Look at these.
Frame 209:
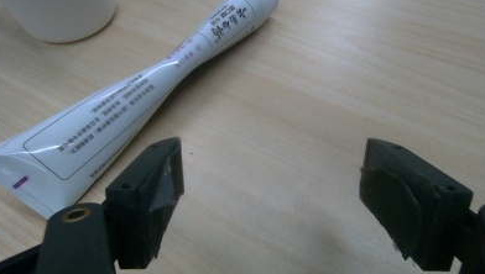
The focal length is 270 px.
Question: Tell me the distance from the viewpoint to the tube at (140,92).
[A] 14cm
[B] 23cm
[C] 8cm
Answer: A

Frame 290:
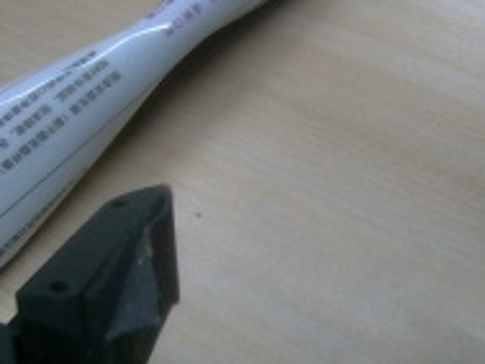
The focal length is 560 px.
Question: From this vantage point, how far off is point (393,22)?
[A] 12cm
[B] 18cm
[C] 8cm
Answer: B

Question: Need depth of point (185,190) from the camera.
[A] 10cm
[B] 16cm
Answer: B

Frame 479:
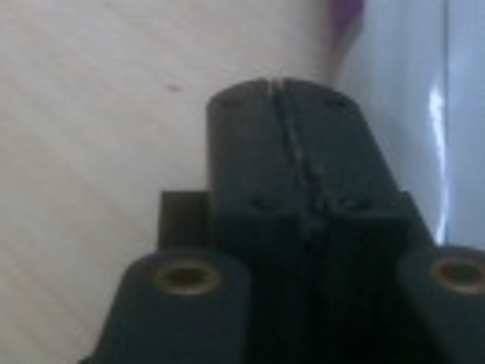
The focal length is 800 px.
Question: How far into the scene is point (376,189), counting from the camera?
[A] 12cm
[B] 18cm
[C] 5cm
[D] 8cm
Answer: D

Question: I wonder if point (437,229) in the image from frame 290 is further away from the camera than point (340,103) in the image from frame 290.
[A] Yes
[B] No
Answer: B

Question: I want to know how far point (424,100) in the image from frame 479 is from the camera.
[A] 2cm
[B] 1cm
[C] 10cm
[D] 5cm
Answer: C

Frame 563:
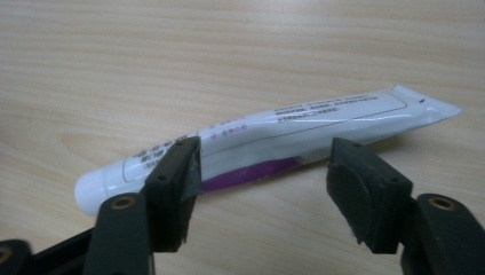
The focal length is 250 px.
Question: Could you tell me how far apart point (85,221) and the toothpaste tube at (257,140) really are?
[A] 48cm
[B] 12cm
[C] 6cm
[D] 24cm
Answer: B

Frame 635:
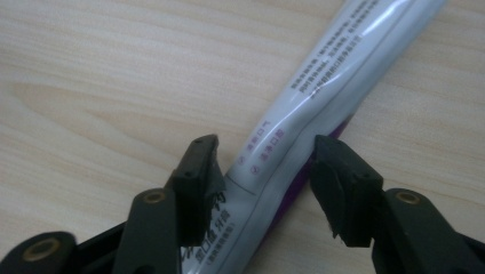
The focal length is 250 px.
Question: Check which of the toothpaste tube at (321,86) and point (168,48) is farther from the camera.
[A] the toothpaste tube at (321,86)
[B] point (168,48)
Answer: B

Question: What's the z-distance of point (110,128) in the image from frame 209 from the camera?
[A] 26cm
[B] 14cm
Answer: B

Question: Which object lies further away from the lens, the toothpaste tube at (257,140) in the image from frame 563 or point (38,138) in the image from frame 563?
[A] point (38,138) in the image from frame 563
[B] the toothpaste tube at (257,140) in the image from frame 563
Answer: A

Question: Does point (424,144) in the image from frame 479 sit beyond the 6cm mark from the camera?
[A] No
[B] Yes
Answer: B

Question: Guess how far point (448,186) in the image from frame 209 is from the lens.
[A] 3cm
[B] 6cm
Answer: B

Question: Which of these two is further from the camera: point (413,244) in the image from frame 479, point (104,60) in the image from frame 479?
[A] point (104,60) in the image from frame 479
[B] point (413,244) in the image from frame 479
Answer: A

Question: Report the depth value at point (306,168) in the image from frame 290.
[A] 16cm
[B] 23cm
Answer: A

